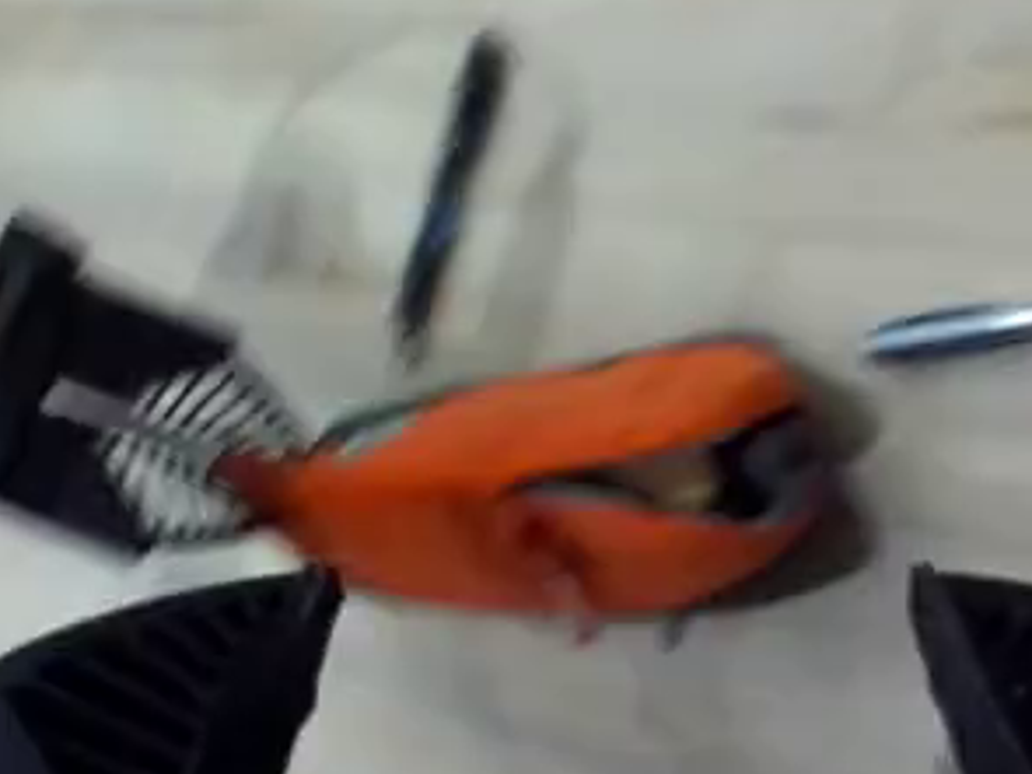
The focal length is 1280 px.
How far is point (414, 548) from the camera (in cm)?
43.1
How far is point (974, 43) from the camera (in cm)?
42.4
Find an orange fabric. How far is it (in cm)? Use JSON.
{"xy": [407, 513], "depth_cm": 41.2}
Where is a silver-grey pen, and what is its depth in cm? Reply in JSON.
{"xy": [967, 327], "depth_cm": 40.5}
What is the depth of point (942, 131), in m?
0.426
